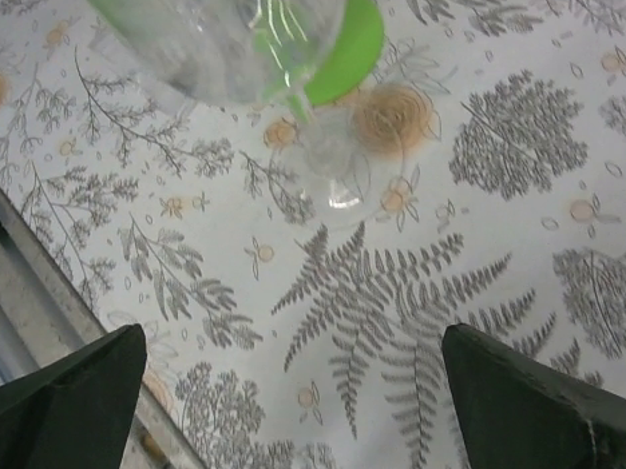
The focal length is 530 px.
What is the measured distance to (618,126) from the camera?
232mm

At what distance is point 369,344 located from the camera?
23.2 centimetres

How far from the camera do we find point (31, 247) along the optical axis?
30.9 centimetres

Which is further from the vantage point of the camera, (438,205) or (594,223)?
(438,205)

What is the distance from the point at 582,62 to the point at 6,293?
13.05 inches

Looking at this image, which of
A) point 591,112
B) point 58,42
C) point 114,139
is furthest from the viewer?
point 58,42

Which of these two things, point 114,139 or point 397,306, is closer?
point 397,306

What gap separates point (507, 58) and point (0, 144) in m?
0.315

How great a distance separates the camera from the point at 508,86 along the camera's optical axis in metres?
0.253

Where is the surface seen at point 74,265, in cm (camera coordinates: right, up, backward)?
(-13.7, -1.8, -29.5)

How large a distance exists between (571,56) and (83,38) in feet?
0.973

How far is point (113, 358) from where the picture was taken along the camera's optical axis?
0.122m

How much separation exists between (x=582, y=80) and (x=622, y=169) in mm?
46

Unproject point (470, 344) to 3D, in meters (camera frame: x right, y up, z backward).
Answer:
(0.039, -0.027, -0.129)

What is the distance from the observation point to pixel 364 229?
25.1 centimetres

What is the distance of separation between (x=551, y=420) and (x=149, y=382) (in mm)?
214

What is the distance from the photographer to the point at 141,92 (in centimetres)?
32.2

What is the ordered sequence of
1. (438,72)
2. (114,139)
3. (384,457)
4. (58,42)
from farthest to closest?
(58,42) → (114,139) → (438,72) → (384,457)

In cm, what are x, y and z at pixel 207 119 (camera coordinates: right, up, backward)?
(-6.0, 6.5, -30.0)

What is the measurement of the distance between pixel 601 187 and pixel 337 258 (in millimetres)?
117

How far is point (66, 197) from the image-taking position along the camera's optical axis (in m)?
0.313

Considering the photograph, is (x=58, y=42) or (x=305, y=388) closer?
(x=305, y=388)

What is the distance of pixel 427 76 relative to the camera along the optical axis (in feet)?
0.878
